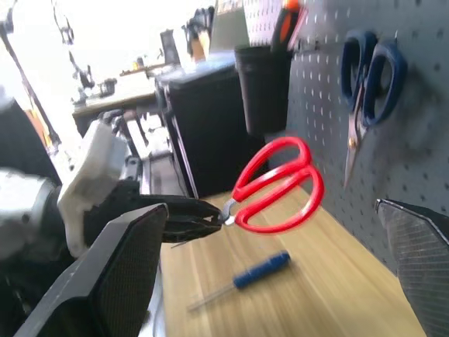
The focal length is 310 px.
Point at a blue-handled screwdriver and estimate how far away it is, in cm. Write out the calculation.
Pixel: (280, 260)
Edge pixels: (188, 306), (289, 256)
Span in the image = √((289 - 188)² + (306 - 256)²) = 113 px
Actual span ≈ 15.3 cm
Distance from the camera = focal length · actual span / span in the image = 310 · 15.3 / 113 = 42.0 cm
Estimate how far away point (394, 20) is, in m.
0.264
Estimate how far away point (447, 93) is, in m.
0.236
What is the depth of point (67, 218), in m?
0.245
